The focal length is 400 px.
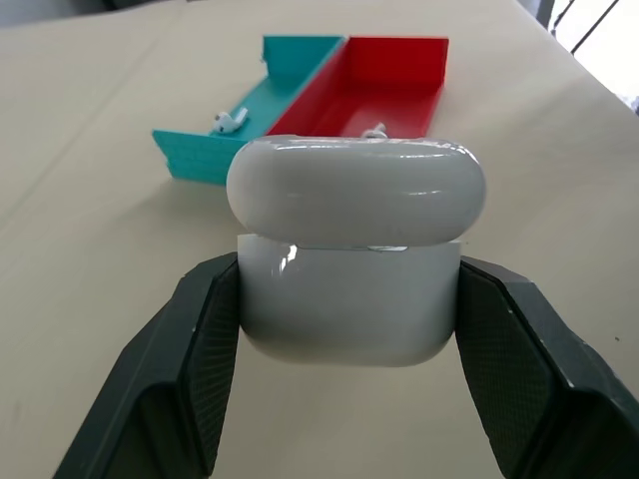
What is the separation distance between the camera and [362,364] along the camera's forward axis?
86 mm

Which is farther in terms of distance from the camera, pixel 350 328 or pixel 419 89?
pixel 419 89

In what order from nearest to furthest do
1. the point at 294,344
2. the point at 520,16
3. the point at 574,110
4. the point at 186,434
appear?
the point at 186,434 → the point at 294,344 → the point at 574,110 → the point at 520,16

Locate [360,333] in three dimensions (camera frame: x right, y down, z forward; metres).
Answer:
(0.009, 0.019, 0.082)

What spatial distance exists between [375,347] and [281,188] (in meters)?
0.039

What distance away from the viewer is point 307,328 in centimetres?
8.4

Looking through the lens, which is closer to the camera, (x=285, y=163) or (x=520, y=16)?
(x=285, y=163)

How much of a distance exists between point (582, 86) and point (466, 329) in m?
0.384

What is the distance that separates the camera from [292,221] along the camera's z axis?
0.079 m

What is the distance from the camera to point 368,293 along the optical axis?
0.082 metres

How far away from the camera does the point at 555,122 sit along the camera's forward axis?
12.77 inches

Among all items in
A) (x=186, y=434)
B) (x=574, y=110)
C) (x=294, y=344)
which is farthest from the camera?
(x=574, y=110)

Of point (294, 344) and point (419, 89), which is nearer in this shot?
point (294, 344)

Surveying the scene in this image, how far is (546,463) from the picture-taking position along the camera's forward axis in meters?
0.063

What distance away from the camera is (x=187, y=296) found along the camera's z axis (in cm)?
7.5

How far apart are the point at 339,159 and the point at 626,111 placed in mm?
364

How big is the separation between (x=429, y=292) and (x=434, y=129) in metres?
0.285

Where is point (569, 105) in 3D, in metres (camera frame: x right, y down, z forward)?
(0.221, -0.121, 0.341)

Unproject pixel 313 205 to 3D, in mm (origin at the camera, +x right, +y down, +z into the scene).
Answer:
(-1, -7, 78)

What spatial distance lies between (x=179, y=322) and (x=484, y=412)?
0.199 ft

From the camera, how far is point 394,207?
7.7cm

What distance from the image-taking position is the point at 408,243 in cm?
8.0
